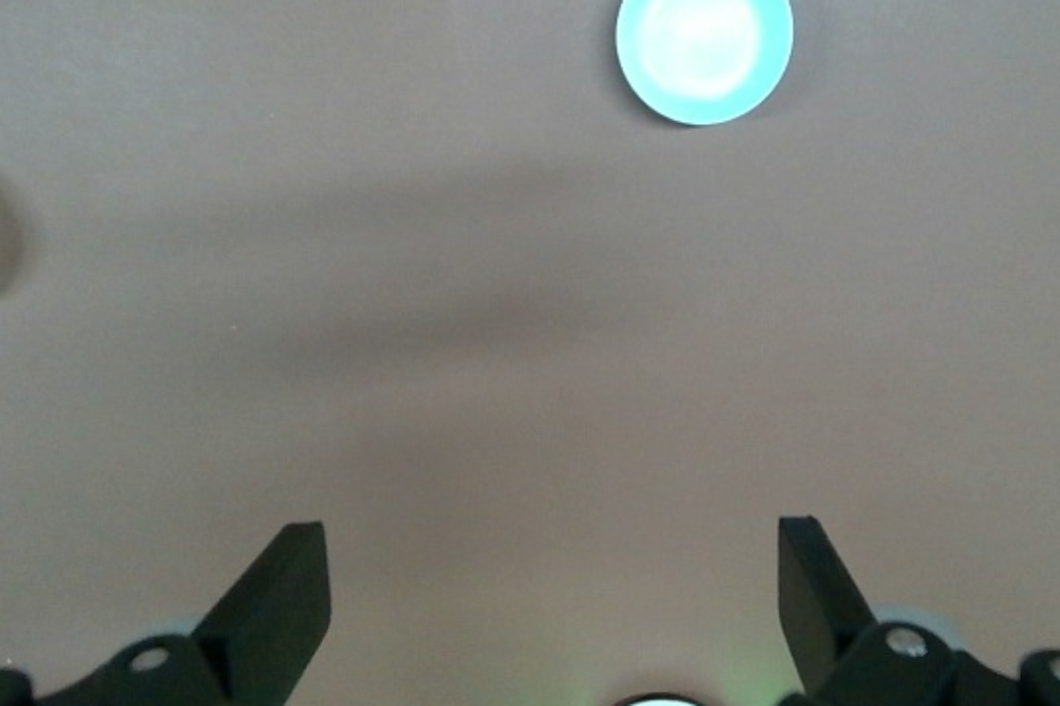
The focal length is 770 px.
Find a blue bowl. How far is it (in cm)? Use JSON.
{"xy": [706, 12], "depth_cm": 55.1}
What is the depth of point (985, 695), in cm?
10.0
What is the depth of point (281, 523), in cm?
66.5
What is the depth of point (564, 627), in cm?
68.4
